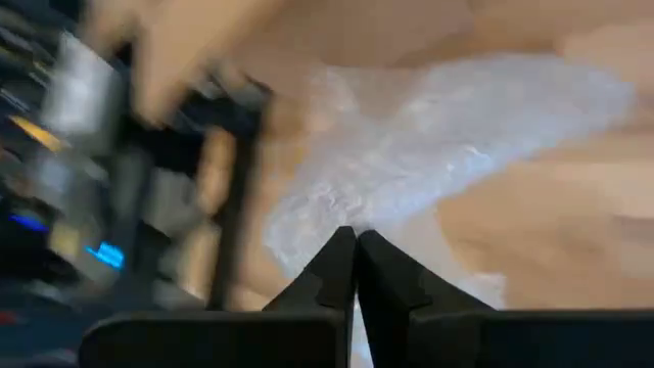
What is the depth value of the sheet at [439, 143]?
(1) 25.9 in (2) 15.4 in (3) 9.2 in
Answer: 2
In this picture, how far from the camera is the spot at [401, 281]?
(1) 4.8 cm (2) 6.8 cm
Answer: 2
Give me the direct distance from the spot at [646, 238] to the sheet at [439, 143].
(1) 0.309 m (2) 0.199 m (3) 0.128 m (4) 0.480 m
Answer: 2
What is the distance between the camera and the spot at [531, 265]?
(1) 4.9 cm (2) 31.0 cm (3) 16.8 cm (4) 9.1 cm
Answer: 2
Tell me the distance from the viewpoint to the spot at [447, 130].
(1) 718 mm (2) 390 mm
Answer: 2
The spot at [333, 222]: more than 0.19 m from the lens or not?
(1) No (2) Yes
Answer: 2
